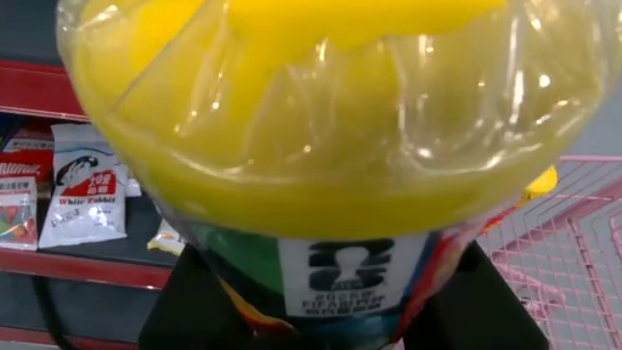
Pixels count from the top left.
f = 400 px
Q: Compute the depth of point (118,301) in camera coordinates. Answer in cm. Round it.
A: 96 centimetres.
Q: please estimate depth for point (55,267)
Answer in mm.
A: 624 millimetres.
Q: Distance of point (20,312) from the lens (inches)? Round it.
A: 36 inches.
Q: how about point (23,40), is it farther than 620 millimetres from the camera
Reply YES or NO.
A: NO.
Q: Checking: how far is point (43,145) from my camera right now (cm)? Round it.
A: 67 centimetres.
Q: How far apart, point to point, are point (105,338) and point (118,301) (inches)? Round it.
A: 3 inches.
